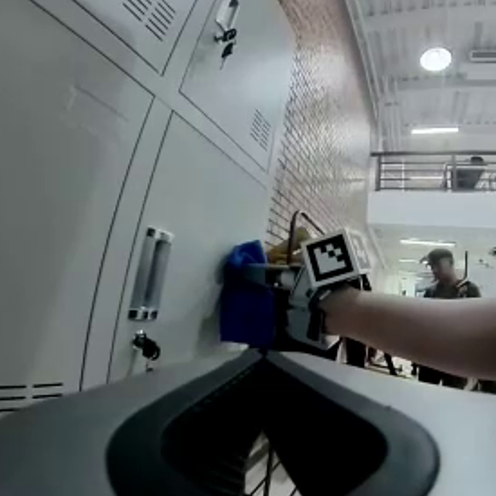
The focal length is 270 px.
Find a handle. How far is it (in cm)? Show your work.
Location: (150, 275)
Edge pixels: (141, 320), (160, 228)
Size in the image = √((160 - 141)² + (320 - 228)²) = 94 px
Physical size ≈ 10.9 cm
Distance = focal length · physical size / size in the image = 270 · 10.9 / 94 = 31.3 cm
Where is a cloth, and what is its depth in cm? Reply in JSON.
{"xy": [246, 300], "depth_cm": 43.1}
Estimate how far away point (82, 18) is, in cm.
19.8
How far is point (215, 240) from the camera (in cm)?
39.9
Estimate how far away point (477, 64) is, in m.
3.619
